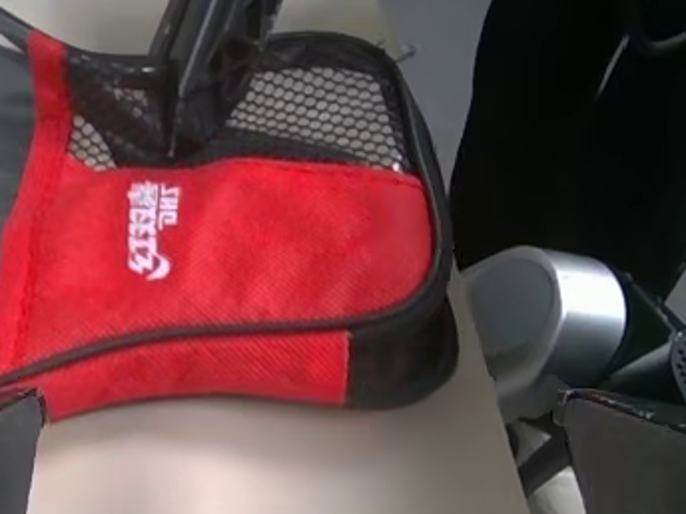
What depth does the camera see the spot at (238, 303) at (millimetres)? About 207 millimetres.
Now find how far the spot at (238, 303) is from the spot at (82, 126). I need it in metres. About 0.093 metres.
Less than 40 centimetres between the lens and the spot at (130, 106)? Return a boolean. True
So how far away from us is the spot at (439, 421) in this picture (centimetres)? About 22.0 centimetres.
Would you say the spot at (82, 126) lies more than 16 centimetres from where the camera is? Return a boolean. True
